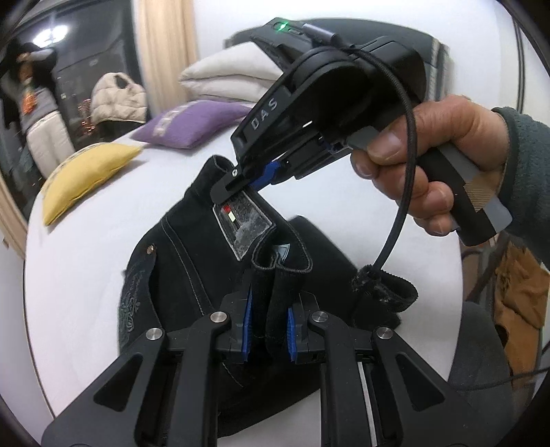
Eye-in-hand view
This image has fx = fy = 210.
(1) Estimate the distance that separates the spot at pixel [133, 126] and the spot at pixel [166, 129]. (Unit: mm) A rough figure will do.
Solution: Approx. 1376 mm
(2) What is the depth value of the purple cushion, in mm? A rough figure will do.
Solution: Approx. 657 mm
(3) Which is more close to camera, the spot at pixel [430, 252] or the spot at pixel [230, 361]?
Solution: The spot at pixel [230, 361]
